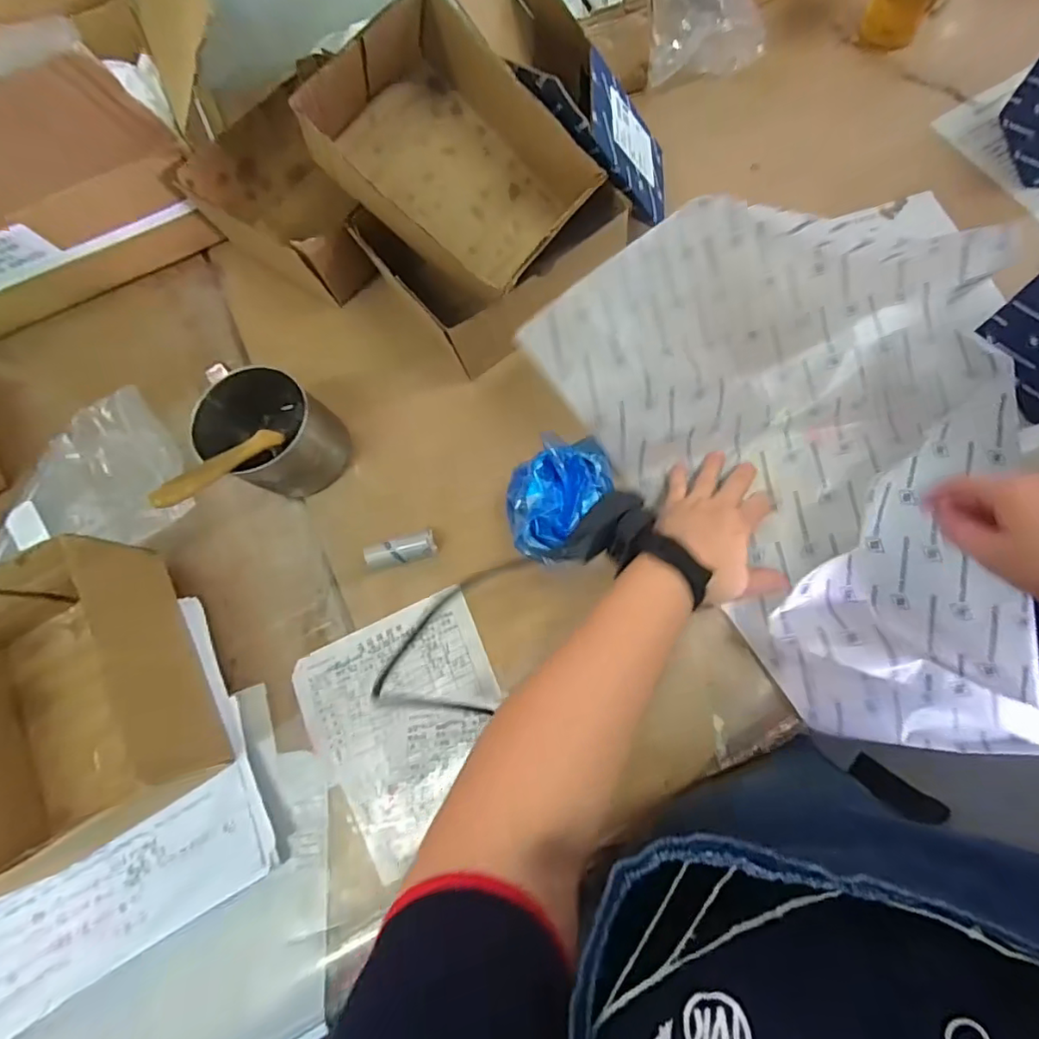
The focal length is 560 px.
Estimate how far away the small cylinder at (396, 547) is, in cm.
47.3
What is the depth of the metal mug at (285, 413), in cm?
47.9
